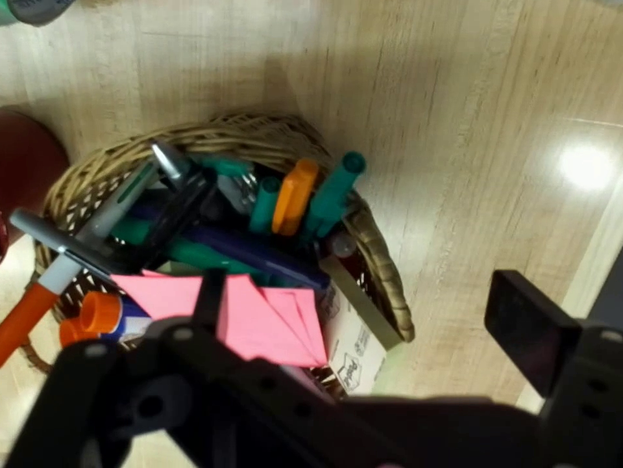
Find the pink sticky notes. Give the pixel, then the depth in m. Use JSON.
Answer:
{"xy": [276, 335], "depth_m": 0.209}

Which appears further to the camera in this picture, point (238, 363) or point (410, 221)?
point (410, 221)

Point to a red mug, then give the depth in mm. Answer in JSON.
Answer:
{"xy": [8, 159], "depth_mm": 273}

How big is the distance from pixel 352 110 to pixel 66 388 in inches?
9.59

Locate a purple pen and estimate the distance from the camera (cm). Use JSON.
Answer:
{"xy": [253, 250], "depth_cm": 19.0}

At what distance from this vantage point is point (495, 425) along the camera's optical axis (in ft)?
0.298

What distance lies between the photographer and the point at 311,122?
0.301 m

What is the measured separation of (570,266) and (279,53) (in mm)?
240

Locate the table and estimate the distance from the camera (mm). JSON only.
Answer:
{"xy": [473, 129], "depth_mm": 298}

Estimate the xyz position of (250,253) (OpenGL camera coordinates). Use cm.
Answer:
(-2.4, -0.8, -19.0)

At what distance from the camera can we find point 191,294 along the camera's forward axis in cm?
19.5

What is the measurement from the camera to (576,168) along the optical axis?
305 mm

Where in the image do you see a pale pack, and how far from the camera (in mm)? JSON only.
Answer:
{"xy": [351, 347], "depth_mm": 212}

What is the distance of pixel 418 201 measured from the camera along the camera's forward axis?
0.324 meters

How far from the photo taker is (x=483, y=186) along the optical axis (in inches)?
12.42

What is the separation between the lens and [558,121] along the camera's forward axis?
292 millimetres

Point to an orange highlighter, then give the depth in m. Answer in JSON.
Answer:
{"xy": [294, 198], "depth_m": 0.176}

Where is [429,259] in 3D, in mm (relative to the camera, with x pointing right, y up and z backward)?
(82, -18, -344)

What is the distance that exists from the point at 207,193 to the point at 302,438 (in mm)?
120

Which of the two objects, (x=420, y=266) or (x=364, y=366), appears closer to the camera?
(x=364, y=366)

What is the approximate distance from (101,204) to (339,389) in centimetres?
15.1

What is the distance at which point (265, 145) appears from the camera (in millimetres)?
179

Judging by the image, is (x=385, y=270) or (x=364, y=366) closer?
(x=385, y=270)
